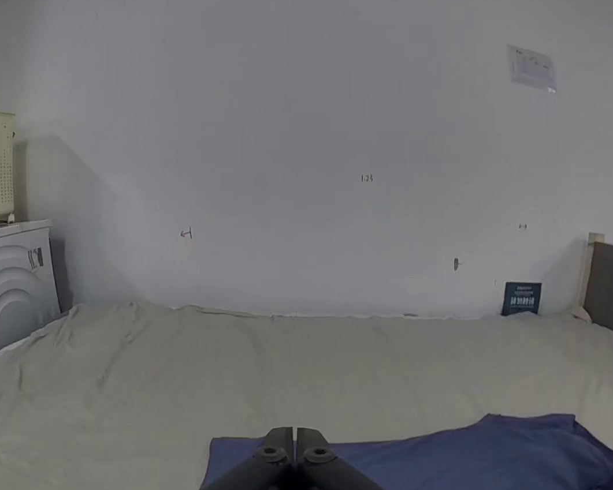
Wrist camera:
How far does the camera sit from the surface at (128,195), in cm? About 95.2 centimeters.
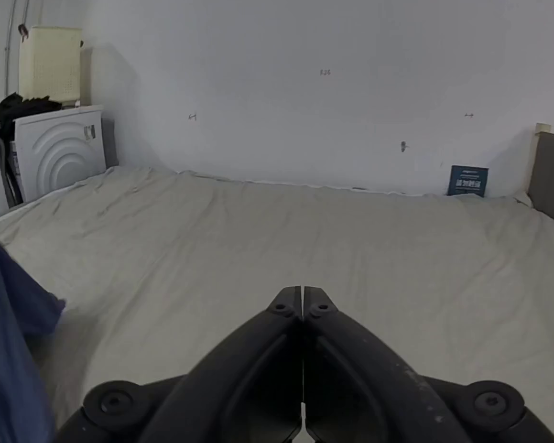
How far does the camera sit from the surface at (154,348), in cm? About 37.5 centimeters.
